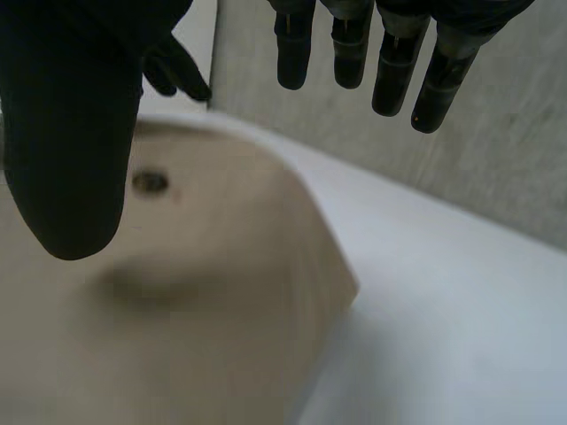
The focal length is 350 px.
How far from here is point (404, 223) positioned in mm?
487

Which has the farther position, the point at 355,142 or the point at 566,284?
the point at 355,142

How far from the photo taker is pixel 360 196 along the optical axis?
0.56m

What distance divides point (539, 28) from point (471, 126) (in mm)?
143

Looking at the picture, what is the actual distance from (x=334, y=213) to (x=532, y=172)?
11.46 inches

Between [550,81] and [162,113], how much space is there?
2.394 ft

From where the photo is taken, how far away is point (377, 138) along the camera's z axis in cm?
63.8

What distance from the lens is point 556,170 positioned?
0.48 m

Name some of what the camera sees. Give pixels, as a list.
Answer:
- cloth (177, 337)

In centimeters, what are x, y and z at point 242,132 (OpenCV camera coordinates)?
(-8.5, -17.2, 78.0)

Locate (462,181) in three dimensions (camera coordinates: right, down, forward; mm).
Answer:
(293, -44, 558)

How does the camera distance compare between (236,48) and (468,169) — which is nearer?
(468,169)

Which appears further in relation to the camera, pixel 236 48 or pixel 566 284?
pixel 236 48

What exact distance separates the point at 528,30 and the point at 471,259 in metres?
0.32

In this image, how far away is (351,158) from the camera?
680 mm

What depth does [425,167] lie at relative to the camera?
0.59 m

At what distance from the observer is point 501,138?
511 millimetres

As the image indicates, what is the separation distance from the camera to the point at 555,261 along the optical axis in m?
0.46
